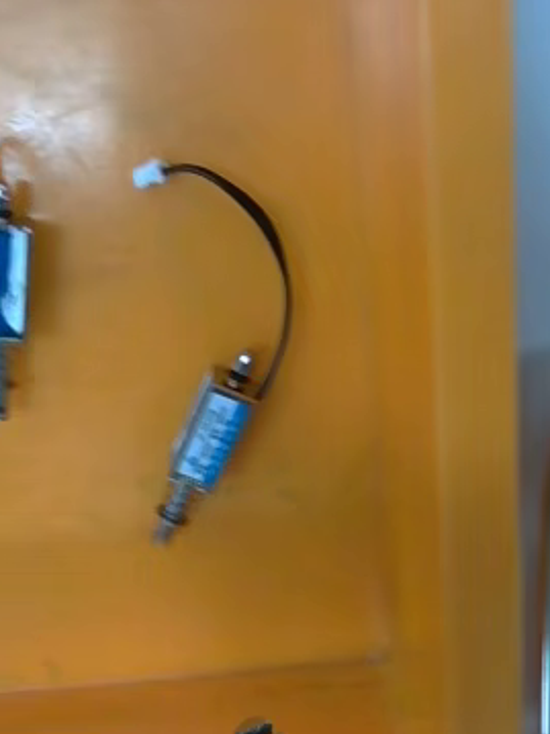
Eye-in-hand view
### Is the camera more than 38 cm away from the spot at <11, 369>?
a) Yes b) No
b

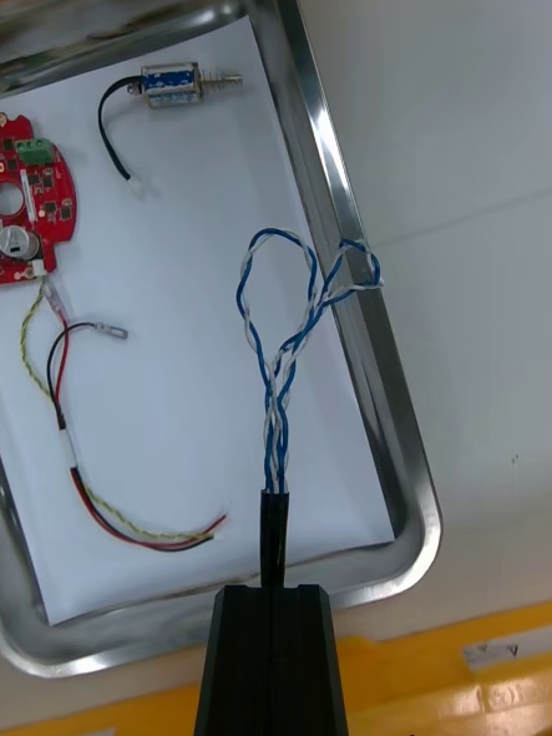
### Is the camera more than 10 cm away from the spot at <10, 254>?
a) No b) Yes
b

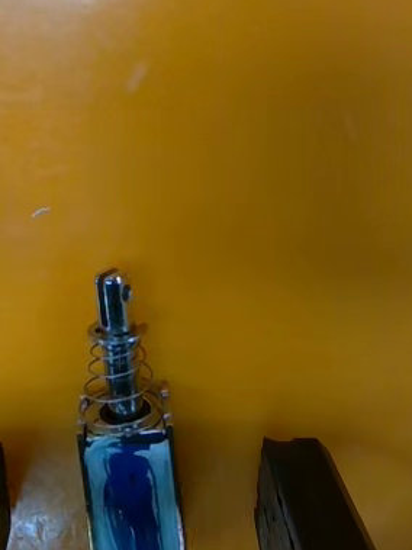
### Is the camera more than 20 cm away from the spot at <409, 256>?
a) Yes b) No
b

